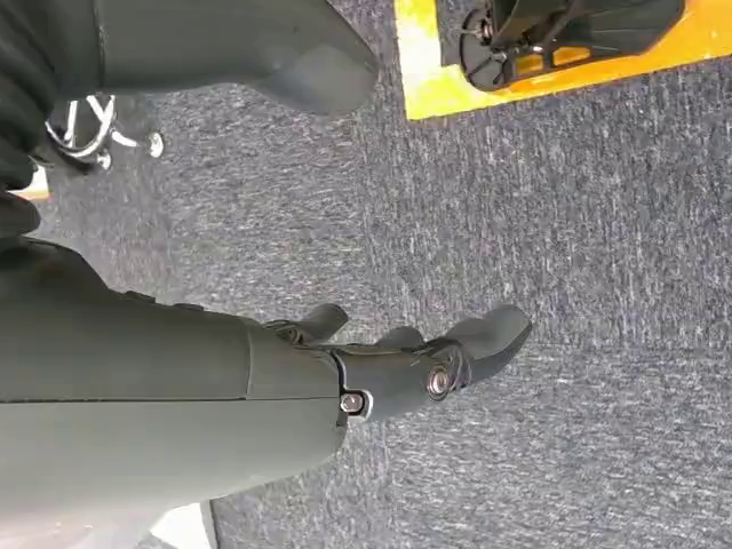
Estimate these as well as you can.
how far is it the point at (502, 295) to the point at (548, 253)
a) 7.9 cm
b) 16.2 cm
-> a
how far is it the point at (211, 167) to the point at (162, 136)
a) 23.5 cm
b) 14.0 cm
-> b
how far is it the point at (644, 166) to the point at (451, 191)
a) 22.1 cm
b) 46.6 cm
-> a
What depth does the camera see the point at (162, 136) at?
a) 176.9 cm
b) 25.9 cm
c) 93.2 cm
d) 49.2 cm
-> c
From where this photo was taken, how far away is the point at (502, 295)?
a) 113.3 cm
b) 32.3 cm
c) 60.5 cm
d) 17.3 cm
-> c
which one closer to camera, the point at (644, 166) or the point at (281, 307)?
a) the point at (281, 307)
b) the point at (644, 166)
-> b
